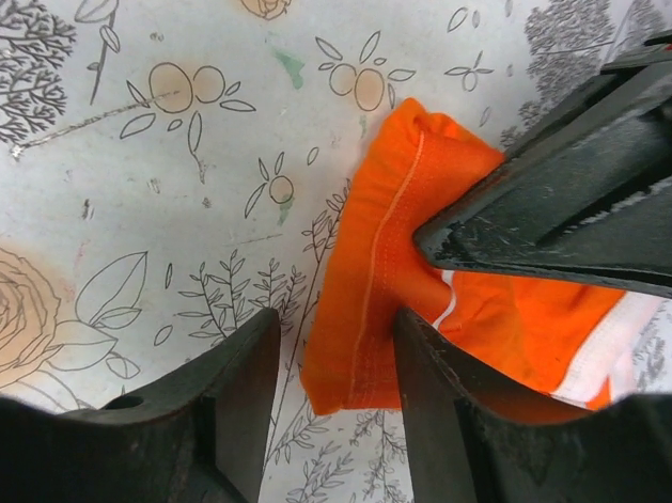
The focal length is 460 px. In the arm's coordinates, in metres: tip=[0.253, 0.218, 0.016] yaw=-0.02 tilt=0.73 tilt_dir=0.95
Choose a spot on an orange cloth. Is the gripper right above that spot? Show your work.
Orange cloth: at (520, 320)
Where the gripper would land: (331, 315)
Error right in the picture ≈ 0.086 m
Error up in the picture ≈ -0.019 m
Picture right, in the arm's axes = (cos(yaw), sin(yaw)) = (cos(-0.02), sin(-0.02)) = (1.000, -0.020)
Picture up, in the arm's axes = (-sin(yaw), cos(yaw)) = (0.020, 1.000)
Move = error right × picture right + error up × picture up = 0.086 × (1.000, -0.020) + (-0.019) × (0.020, 1.000) = (0.086, -0.021) m
Target = tip + move = (0.253, 0.218) + (0.086, -0.021) = (0.339, 0.197) m
Distance to move = √(0.086² + (-0.021)²) = 0.089 m
Lined up (within 0.02 m)? 0.089 ≥ 0.02, so no
